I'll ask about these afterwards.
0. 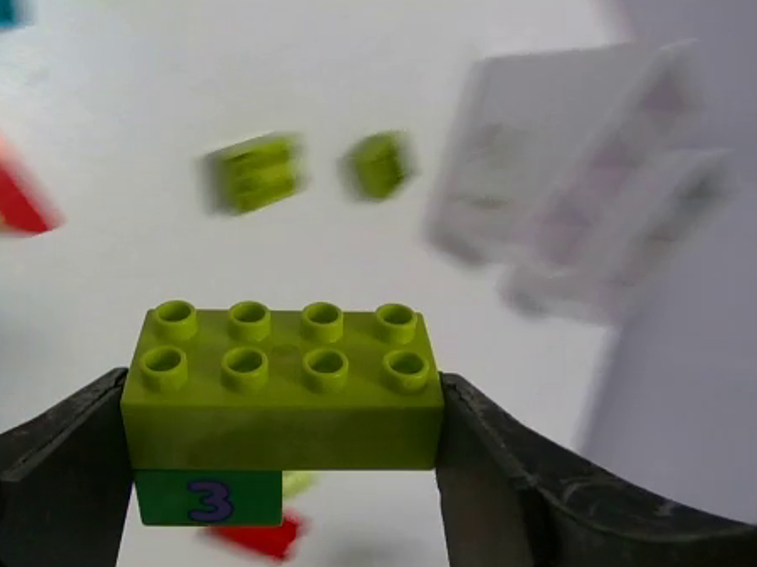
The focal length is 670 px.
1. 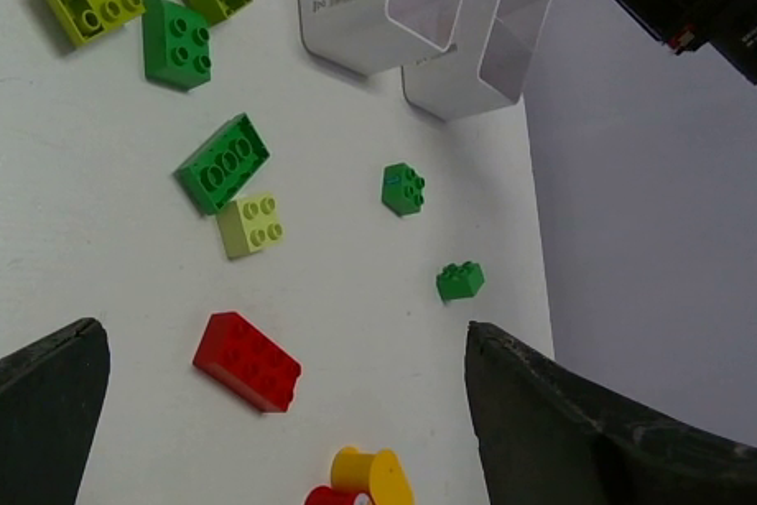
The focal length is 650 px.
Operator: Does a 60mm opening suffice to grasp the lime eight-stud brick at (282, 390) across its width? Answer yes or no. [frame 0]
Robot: yes
